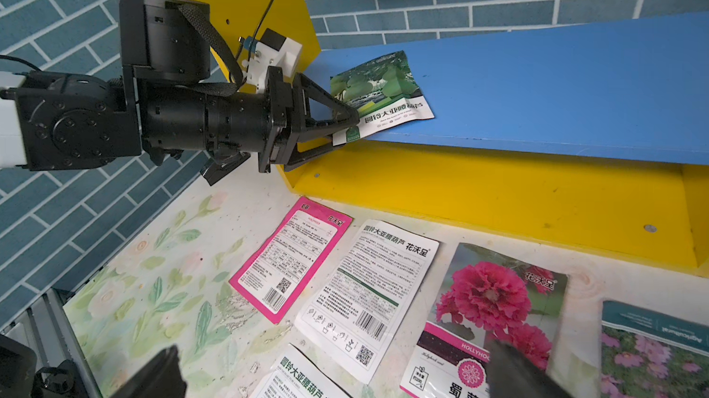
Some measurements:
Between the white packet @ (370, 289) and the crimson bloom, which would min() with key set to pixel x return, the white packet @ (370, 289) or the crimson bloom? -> The white packet.
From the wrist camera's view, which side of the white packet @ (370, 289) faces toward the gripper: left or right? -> Left.
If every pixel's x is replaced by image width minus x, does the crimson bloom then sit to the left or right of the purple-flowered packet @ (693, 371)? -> Right.
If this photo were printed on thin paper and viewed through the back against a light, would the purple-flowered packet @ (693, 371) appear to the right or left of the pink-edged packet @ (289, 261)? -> Left.
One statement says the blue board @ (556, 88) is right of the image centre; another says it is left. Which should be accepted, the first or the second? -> The first.
